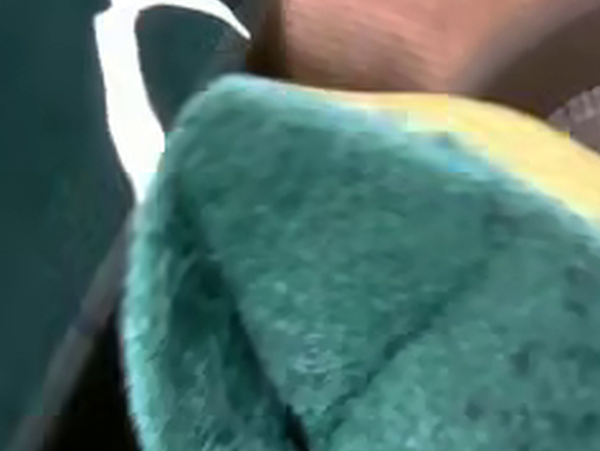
distance from camera to pixel column 406, row 26? Measured from the camera, pixel column 406, row 26 is 0.142 meters away.
What distance is pixel column 36, row 178 from the camera at? In camera coordinates, pixel column 36, row 178 has a depth of 0.146 meters.
What depth does the camera see pixel column 591, row 82 at? The camera sees pixel column 591, row 82 at a depth of 0.129 meters.
Q: distance between pixel column 224, row 24 and pixel column 591, row 82? The 3D distance between pixel column 224, row 24 and pixel column 591, row 82 comes to 0.063 meters.
From this vantage point, how far off is pixel column 224, row 24? From the viewpoint of this photo, pixel column 224, row 24 is 0.147 meters away.
What's the z-distance of pixel column 593, row 127 from the camera? The camera is separated from pixel column 593, row 127 by 0.129 meters.
What's the camera depth reading for pixel column 24, row 236? Relative to the camera, pixel column 24, row 236 sits at a depth of 0.143 meters.
Does the gap between the lens and pixel column 97, row 8 exceed 0.2 meters? (Y/N) N
